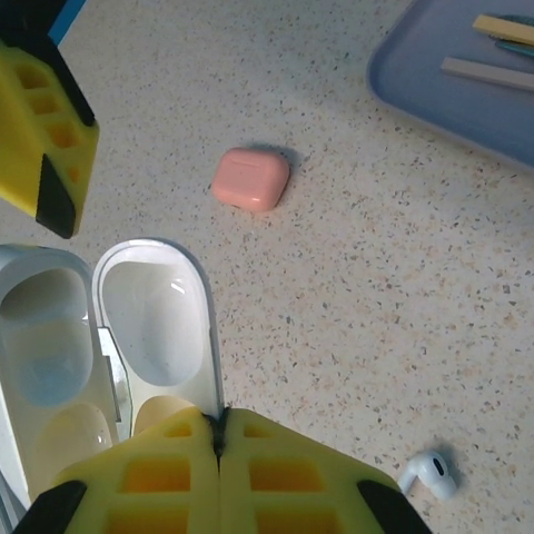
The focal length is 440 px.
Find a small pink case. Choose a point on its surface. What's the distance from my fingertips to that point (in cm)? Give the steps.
Where the fingertips would meet: pixel (220, 433), depth ≈ 9.3 cm
Small pink case: pixel (250, 178), depth ≈ 31.3 cm
Forward = object depth − fingertip depth = 31.3 − 9.3 = 22.0 cm
Right of the fingertips ≈ 2.5 cm
Down from the fingertips ≈ -10.1 cm
Total distance = √(forward² + right² + down²) = √(22.0² + 2.5² + (-10.1)²) = 24.3 cm
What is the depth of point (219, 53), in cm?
40.0
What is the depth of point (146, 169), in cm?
41.4
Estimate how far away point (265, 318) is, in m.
0.299
